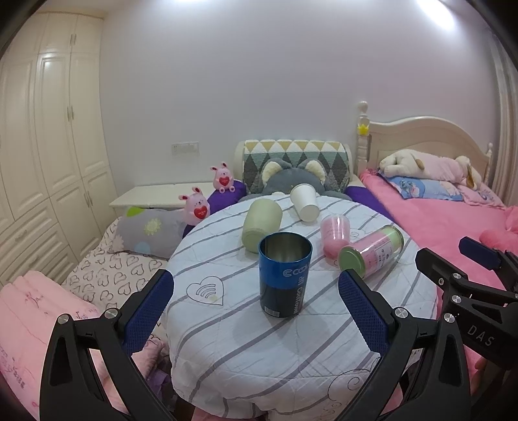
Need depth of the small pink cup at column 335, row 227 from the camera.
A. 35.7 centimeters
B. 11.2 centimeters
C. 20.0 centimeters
A.

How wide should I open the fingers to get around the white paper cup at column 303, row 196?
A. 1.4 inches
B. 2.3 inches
B.

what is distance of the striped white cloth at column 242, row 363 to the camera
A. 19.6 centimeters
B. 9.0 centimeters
A.

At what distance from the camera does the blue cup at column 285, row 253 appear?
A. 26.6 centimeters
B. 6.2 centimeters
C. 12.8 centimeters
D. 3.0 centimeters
A.

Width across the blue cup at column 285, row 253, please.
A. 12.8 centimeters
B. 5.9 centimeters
B.

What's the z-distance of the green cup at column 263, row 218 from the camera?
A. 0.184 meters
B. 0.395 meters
B.

